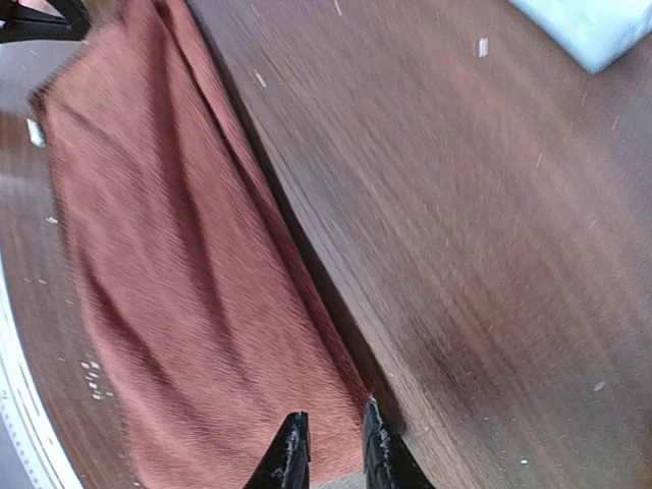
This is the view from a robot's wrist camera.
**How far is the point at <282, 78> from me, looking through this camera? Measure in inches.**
~6.3 in

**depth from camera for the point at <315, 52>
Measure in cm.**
~15.8 cm

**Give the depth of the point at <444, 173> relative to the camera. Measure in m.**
~0.137 m

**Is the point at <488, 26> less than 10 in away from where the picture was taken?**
yep

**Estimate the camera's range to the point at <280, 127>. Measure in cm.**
~15.9 cm

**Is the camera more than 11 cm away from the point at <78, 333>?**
yep

